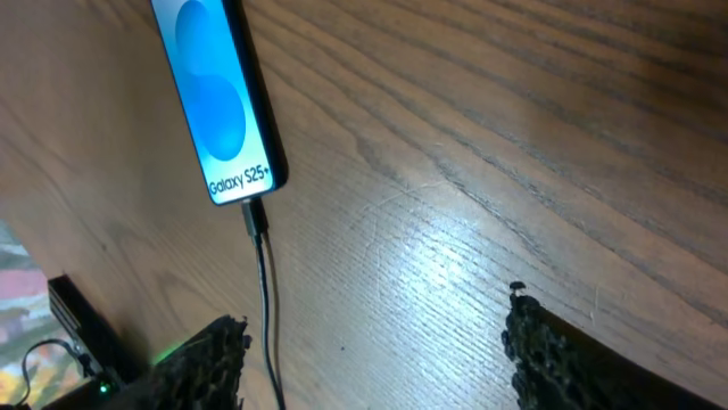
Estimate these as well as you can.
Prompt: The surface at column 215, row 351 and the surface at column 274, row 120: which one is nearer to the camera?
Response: the surface at column 215, row 351

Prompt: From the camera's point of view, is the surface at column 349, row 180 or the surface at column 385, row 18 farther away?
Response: the surface at column 349, row 180

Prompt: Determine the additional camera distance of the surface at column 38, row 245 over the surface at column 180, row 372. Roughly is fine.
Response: about 49 centimeters

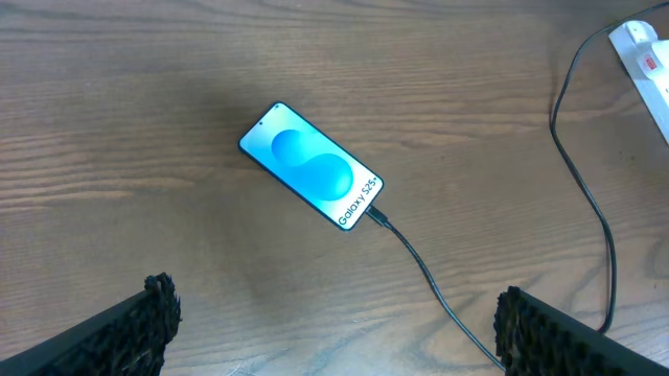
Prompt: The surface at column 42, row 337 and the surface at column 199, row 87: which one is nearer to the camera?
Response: the surface at column 42, row 337

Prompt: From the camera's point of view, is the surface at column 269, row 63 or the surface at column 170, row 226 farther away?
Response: the surface at column 269, row 63

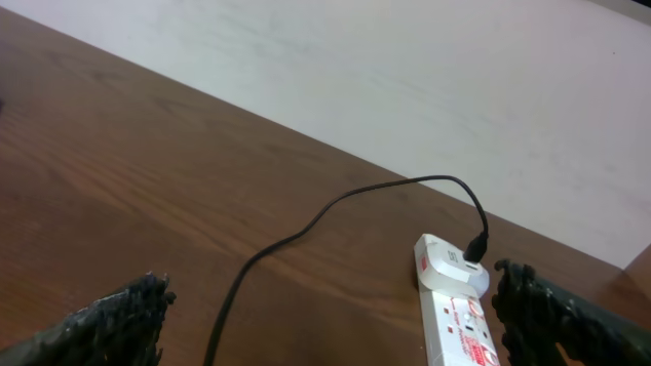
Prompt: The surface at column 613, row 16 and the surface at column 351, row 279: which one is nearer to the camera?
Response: the surface at column 351, row 279

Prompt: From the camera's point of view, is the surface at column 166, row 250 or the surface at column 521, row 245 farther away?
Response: the surface at column 521, row 245

